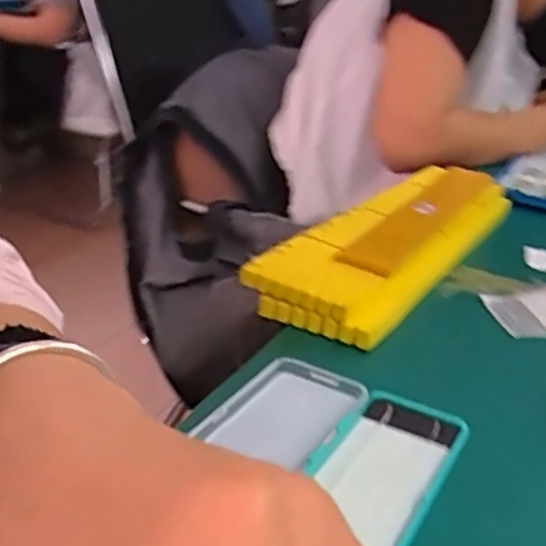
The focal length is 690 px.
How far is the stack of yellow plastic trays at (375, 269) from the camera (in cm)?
57.3
